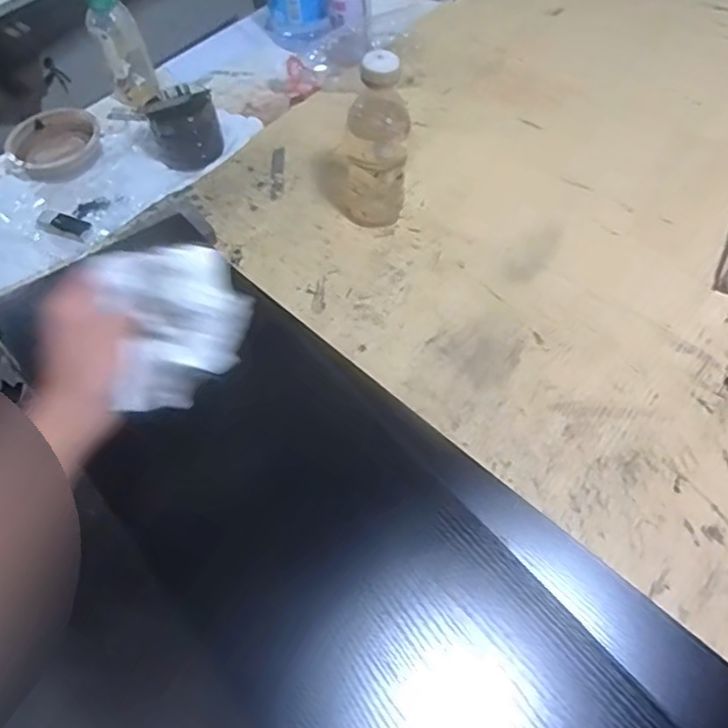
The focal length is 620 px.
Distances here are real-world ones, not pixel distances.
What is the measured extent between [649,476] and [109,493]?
0.491 metres

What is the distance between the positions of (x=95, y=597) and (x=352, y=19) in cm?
82.5

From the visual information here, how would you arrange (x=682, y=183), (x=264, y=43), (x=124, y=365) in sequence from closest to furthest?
(x=124, y=365) → (x=682, y=183) → (x=264, y=43)

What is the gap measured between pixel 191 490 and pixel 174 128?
1.759ft

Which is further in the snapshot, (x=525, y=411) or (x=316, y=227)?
(x=316, y=227)

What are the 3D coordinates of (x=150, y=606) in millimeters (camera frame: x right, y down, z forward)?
(-185, 209, 544)

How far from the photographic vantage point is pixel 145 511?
1.745 ft

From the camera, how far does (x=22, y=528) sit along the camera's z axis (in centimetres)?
44.8

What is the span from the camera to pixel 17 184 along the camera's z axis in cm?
87.7

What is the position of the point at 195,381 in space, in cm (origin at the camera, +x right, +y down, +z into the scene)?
(-12.8, 1.2, 47.1)

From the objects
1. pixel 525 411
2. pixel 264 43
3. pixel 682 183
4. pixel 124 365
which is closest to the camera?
pixel 124 365

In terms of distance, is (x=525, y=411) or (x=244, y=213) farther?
(x=244, y=213)

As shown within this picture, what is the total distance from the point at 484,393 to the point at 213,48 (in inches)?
32.18

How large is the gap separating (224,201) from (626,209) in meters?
0.522

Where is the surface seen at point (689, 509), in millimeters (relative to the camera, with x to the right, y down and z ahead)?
(302, 133, 582)

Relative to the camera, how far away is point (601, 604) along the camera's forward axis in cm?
57.9

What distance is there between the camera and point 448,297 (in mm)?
723

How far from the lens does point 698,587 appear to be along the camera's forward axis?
21.62 inches

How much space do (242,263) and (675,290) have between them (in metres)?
0.515

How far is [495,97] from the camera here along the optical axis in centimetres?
91.2

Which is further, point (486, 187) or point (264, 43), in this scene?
point (264, 43)

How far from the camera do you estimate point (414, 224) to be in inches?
30.90

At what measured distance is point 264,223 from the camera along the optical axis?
0.799 m
